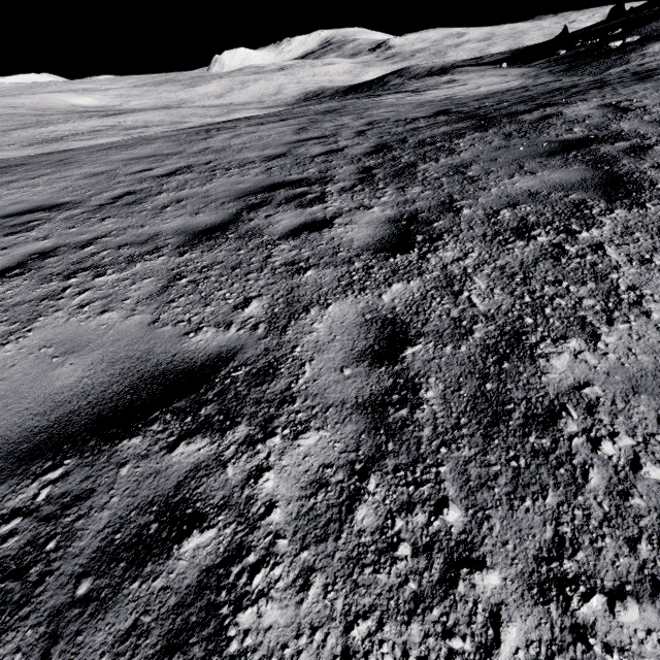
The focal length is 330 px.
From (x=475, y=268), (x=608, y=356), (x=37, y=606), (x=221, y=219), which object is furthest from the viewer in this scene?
(x=221, y=219)

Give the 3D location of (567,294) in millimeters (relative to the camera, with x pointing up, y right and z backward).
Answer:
(219, 1466, -2035)

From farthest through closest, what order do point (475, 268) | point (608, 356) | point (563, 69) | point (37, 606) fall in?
point (563, 69) > point (475, 268) > point (608, 356) > point (37, 606)

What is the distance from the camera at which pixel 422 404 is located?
5.12 ft

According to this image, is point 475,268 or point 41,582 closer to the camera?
point 41,582

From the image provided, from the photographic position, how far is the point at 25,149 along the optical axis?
39.6 meters

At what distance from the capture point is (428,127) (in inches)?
297

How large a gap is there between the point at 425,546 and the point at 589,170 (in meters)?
4.31

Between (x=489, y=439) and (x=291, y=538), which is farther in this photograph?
(x=489, y=439)

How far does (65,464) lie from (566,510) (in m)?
2.08

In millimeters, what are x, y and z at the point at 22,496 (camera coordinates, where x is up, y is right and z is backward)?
(-721, -1332, -1428)

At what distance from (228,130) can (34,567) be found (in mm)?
13284

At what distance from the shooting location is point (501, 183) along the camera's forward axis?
372 cm

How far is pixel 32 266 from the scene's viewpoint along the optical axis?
3.51m

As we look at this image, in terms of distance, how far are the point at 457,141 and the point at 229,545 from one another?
21.7 feet

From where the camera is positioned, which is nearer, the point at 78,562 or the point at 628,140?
the point at 78,562

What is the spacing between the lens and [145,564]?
1.17m

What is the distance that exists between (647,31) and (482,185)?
37.1 meters

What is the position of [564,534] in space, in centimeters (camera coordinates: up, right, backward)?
(-68, 78, -110)

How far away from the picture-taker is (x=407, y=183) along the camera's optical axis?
4.34 meters

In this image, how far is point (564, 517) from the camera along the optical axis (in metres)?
1.13

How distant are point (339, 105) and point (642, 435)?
18605 mm

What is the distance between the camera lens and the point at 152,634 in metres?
1.02
